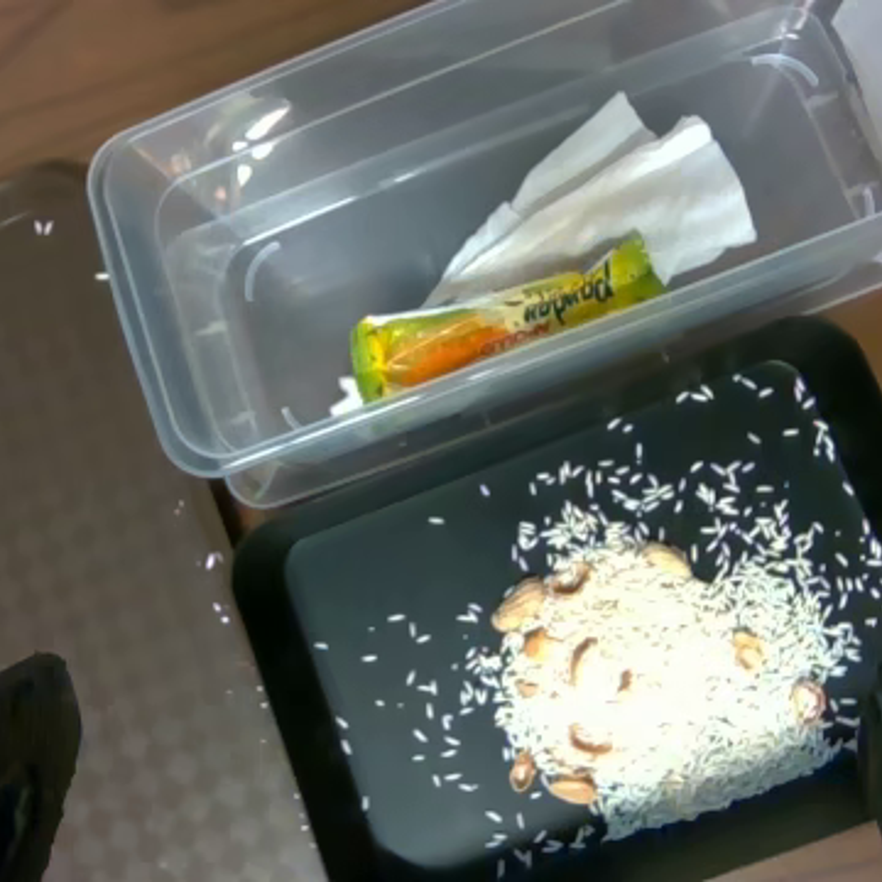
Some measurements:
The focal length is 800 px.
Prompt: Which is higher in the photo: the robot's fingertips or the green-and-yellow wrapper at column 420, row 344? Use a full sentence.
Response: The green-and-yellow wrapper at column 420, row 344 is higher in the photo.

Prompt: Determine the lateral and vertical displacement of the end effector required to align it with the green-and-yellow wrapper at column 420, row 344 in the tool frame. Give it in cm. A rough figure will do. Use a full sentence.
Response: The sideways and vertical offset from the gripper's axis to the green-and-yellow wrapper at column 420, row 344 is 2 centimetres left and 3 centimetres down.

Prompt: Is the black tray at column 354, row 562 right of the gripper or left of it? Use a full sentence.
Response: The side of the gripper that the black tray at column 354, row 562 is on is the left.

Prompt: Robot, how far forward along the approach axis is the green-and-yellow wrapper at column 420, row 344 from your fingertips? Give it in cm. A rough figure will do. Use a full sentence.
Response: To be level with the green-and-yellow wrapper at column 420, row 344, the gripper must still advance 24 centimetres.

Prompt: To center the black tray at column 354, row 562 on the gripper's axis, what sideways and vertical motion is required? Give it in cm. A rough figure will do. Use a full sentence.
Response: In the end effector's frame, pointing the fingers straight at the black tray at column 354, row 562 calls for a shift of 5 centimetres left and 13 centimetres down.

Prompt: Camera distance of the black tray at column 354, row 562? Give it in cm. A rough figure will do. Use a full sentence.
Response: The image puts the black tray at column 354, row 562 at a depth of 36 centimetres.

